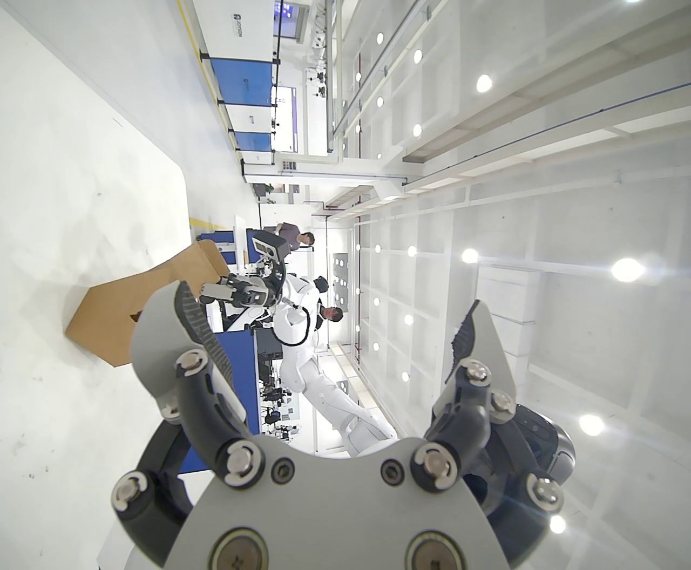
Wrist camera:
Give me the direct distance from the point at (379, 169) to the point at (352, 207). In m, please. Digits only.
1.52
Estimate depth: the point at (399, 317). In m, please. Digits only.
5.93
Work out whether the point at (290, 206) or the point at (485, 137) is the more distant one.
point at (290, 206)
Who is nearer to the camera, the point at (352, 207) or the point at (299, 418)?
point at (299, 418)
